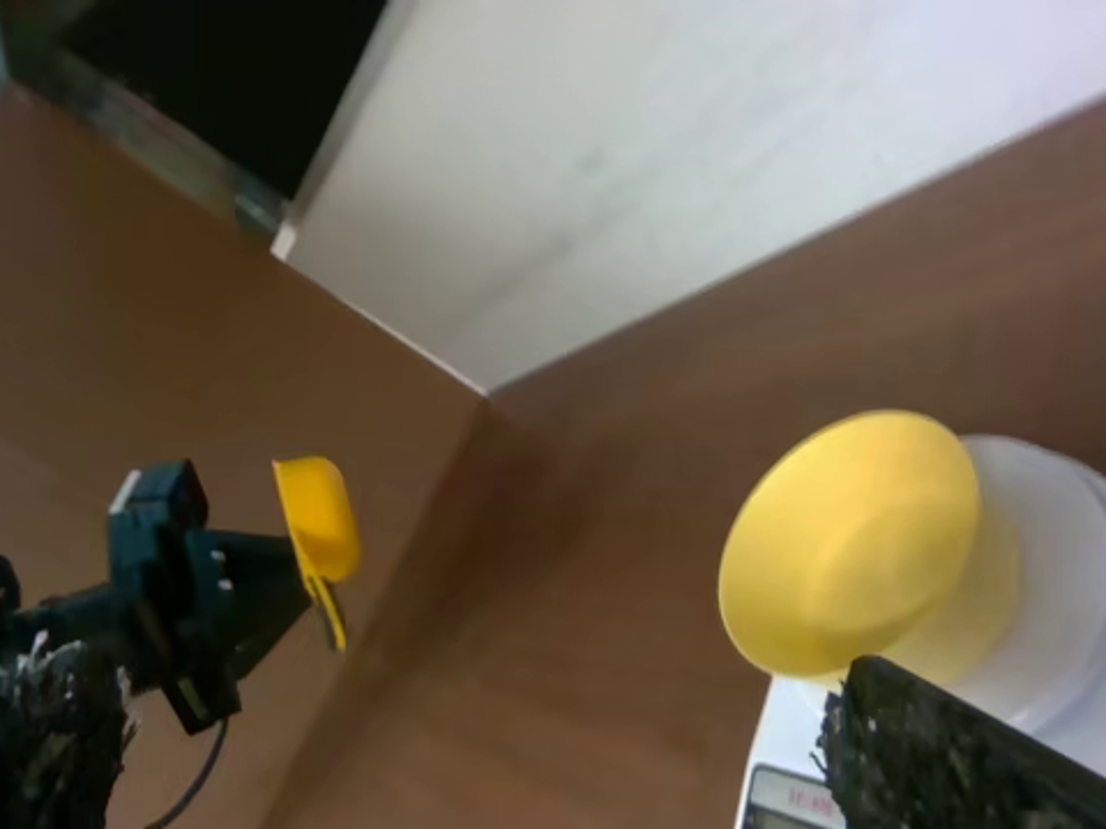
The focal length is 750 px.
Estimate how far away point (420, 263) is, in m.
0.93
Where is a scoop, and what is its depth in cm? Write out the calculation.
Location: (314, 523)
Edge pixels: (295, 560), (357, 543)
Apparent size = sqrt((357 - 295)**2 + (560 - 543)**2) = 64 px
True size ~ 2.9 cm
Depth = focal length * true size / apparent size = 750 * 2.9 / 64 = 34.0 cm
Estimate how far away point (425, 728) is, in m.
0.69
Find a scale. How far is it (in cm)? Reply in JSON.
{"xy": [1093, 604], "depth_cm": 25.2}
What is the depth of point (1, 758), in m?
0.07
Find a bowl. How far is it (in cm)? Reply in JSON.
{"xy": [860, 546], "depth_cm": 34.2}
